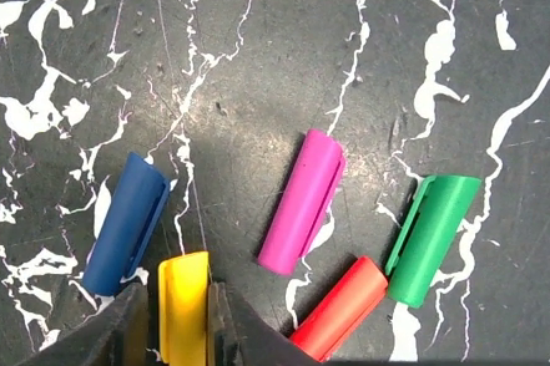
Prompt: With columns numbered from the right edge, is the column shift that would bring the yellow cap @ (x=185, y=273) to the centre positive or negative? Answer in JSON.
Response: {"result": "negative"}

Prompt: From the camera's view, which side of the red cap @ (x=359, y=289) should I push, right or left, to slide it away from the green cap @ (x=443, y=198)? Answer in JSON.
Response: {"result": "right"}

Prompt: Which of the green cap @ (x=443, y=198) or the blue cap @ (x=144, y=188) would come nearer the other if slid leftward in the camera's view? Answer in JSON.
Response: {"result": "the green cap"}

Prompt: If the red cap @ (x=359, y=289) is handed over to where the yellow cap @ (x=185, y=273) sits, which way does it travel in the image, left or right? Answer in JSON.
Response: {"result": "left"}

